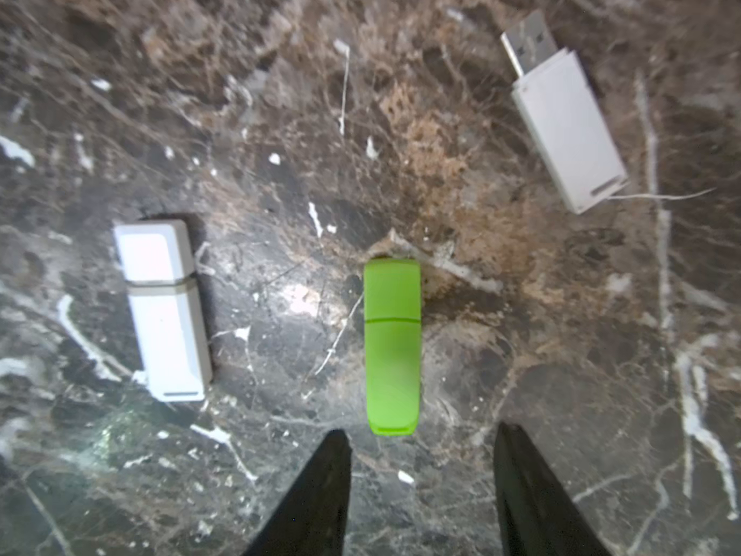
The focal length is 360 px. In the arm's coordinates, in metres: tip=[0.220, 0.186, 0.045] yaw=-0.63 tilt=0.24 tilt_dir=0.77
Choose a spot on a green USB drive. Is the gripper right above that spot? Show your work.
Green USB drive: pixel (392, 344)
Where the gripper would land: (422, 383)
Error right in the picture ≈ -0.010 m
Error up in the picture ≈ 0.014 m
Picture right, in the arm's axes = (cos(yaw), sin(yaw)) = (cos(-0.63), sin(-0.63)) = (0.808, -0.589)
Picture up, in the arm's axes = (-sin(yaw), cos(yaw)) = (0.589, 0.808)
Move = error right · picture right + error up · picture up = -0.010 · (0.808, -0.589) + 0.014 · (0.589, 0.808) = (0.000, 0.017) m
Goal = tip + move = (0.220, 0.186) + (0.000, 0.017) = (0.220, 0.203) m
Length of the move = √(0.000² + 0.017²) = 0.017 m
Lined up (within 0.02 m)? 0.017 < 0.02, so yes
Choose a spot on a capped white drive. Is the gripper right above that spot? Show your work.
Capped white drive: pixel (164, 310)
Where the gripper would land: (422, 383)
Error right in the picture ≈ -0.080 m
Error up in the picture ≈ 0.025 m
Picture right, in the arm's axes = (cos(yaw), sin(yaw)) = (cos(-0.63), sin(-0.63)) = (0.808, -0.589)
Picture up, in the arm's axes = (-sin(yaw), cos(yaw)) = (0.589, 0.808)
Move = error right · picture right + error up · picture up = -0.080 · (0.808, -0.589) + 0.025 · (0.589, 0.808) = (-0.050, 0.067) m
Goal = tip + move = (0.220, 0.186) + (-0.050, 0.067) = (0.170, 0.253) m
Length of the move = √((-0.050)² + 0.067²) = 0.084 m
Lined up (within 0.02 m)? 0.084 ≥ 0.02, so no
